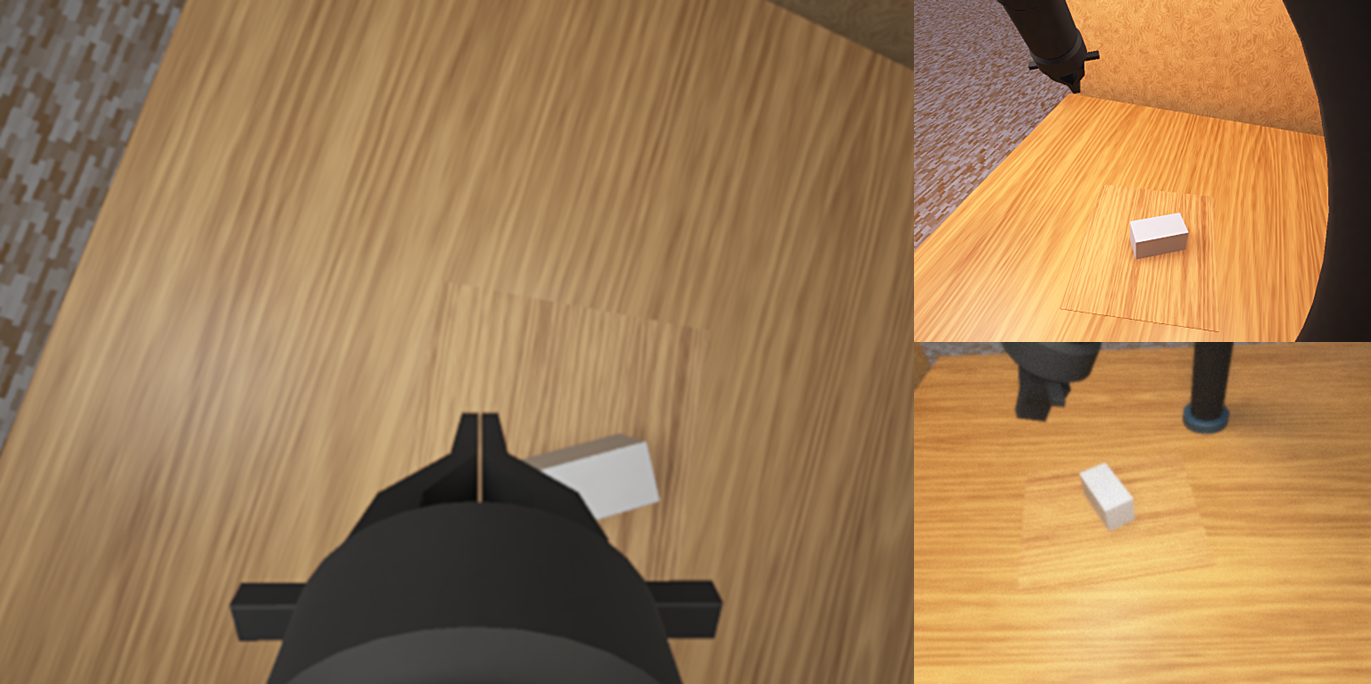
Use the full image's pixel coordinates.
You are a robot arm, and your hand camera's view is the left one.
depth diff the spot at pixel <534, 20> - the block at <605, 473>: 61 mm
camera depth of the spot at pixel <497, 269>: 433 mm
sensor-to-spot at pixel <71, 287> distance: 396 mm
